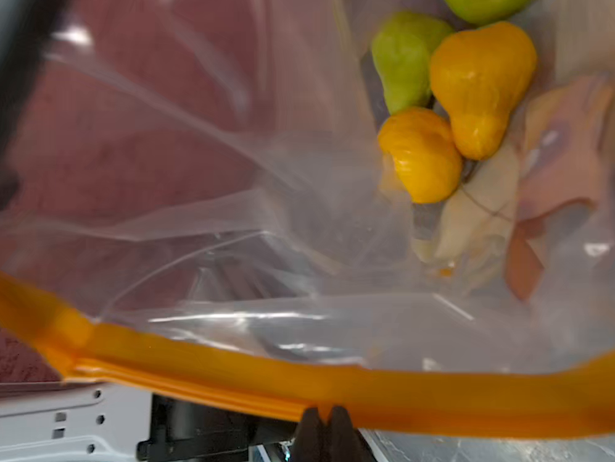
At what distance from the camera does the surface at (466, 173) appear? Answer: 31.8 cm
What's the camera depth reading for the surface at (499, 71)? Answer: 25.9 cm
Guess how far the surface at (102, 196) is from the lens. Answer: 49.9 cm
Who's farther from the camera here, the surface at (586, 454) or the surface at (13, 458)? Answer: The surface at (13, 458)
the camera and the surface at (465, 130) less than 64 cm apart? Return a boolean. Answer: True
Looking at this photo, what's the depth of the surface at (116, 440)? Answer: 32.0 cm
How far is the surface at (586, 454) from the surface at (13, 458)? Answer: 38.3 cm
